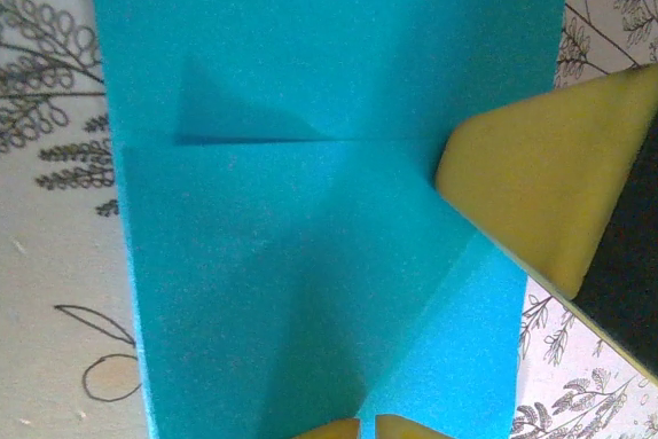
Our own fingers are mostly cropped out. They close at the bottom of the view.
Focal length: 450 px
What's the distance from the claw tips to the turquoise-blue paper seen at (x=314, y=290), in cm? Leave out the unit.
3.5
